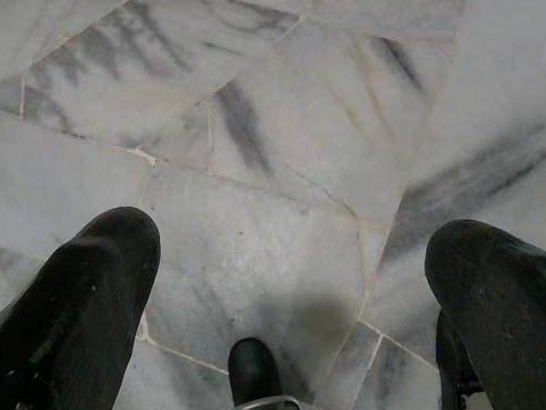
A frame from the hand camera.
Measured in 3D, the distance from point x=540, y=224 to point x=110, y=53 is 73.6 cm.
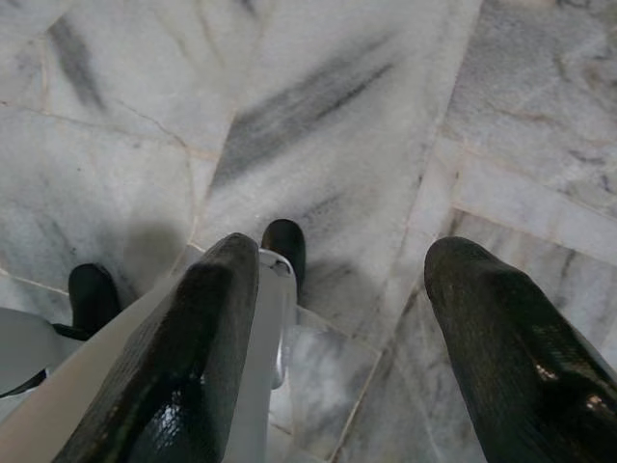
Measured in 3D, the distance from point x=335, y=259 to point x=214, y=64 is 38.0 cm.
